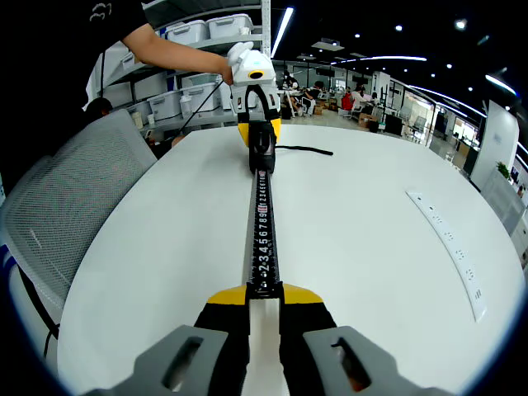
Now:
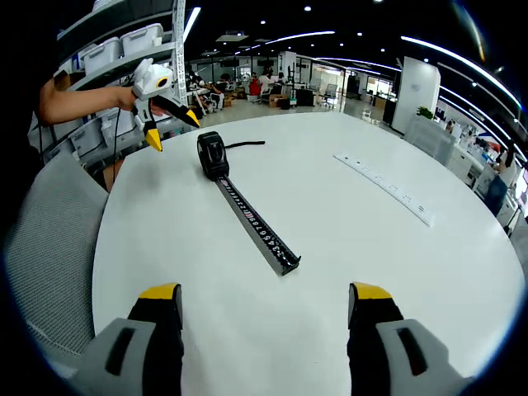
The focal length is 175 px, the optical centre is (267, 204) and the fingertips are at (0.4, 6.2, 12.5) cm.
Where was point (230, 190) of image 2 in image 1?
[261, 181]
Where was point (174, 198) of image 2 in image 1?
[209, 183]
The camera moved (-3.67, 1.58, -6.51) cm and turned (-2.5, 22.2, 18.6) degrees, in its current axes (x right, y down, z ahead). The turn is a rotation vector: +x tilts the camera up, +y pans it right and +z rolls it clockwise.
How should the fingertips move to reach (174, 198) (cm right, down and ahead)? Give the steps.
Match in image 1: (209, 183)
Lens distortion: too large to triangulate
Depth ≈ 29.4 cm
Right of the camera ≈ -17.5 cm
Down from the camera ≈ -1.1 cm
Offset = (right, down, depth) - fingertips = (-17.5, -1.1, 29.4) - (0.4, 6.2, 12.5) = (-17.9, -7.3, 16.9) cm
Between the fingers? no
